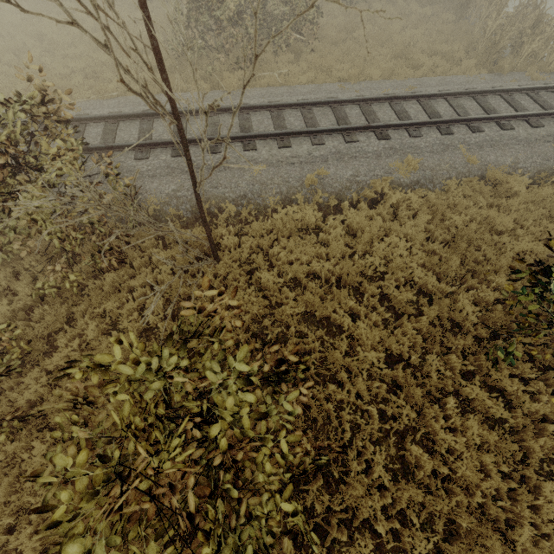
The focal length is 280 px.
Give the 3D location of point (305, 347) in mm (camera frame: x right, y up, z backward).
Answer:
(578, -1449, -5688)

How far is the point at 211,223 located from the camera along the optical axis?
7.08 metres

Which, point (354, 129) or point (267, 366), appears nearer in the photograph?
point (267, 366)

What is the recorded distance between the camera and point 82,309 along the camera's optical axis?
607 centimetres

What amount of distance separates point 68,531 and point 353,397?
4329mm

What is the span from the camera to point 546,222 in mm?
7098

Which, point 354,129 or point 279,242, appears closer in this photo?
point 279,242

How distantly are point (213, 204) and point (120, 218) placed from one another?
8.04 ft

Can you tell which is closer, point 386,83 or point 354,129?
point 354,129

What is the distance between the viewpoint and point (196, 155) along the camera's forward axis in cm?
804

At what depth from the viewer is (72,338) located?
5809mm

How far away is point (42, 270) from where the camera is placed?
20.1ft

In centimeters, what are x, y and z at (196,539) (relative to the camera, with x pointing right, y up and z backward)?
(-79, -255, -269)

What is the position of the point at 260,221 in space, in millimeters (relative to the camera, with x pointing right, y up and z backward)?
(-437, 1525, -7566)

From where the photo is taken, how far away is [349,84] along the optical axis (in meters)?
10.5

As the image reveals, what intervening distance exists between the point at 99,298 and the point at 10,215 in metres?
2.24

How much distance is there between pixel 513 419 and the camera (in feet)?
17.4

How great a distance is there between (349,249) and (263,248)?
2.15 m

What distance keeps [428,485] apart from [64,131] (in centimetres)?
980

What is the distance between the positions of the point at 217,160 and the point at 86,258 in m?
4.28

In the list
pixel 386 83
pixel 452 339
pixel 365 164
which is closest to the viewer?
pixel 452 339

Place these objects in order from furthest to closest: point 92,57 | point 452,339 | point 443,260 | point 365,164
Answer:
point 92,57, point 365,164, point 443,260, point 452,339

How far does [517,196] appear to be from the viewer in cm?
790
